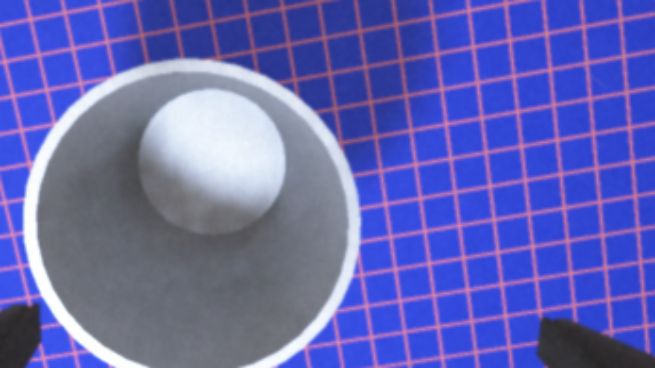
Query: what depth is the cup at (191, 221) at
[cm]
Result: 32.2
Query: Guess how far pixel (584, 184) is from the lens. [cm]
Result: 33.7
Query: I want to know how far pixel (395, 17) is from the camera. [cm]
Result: 31.7
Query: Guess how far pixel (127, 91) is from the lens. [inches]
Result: 8.8
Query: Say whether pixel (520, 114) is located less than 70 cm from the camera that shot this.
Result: Yes
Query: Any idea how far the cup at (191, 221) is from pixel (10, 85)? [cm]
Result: 8.9
